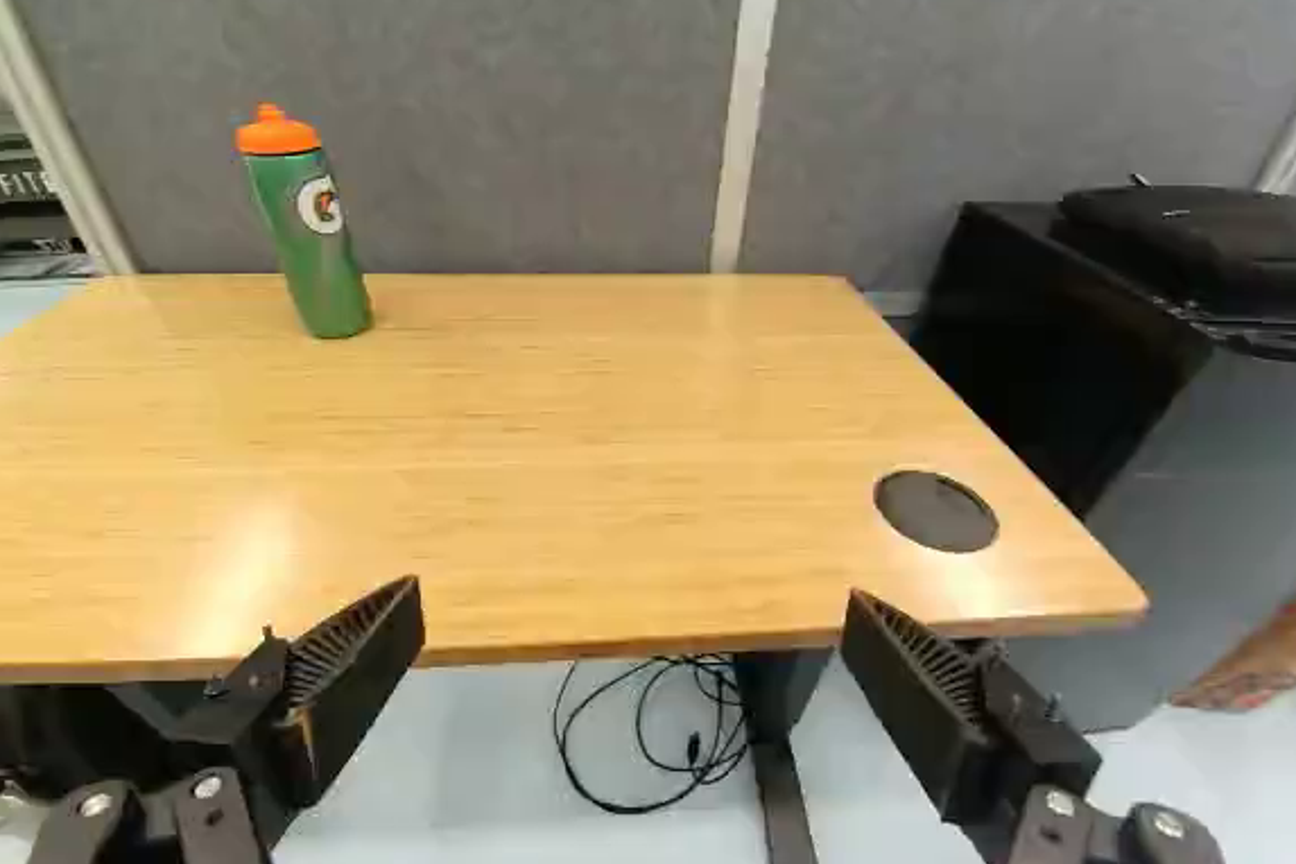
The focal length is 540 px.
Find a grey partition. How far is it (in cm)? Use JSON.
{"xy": [498, 96], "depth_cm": 66.9}
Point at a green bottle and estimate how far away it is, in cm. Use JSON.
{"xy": [317, 243], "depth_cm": 55.5}
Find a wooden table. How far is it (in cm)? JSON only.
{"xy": [566, 410], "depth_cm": 52.6}
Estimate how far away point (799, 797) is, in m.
0.859
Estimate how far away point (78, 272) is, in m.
2.314
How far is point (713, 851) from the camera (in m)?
0.831
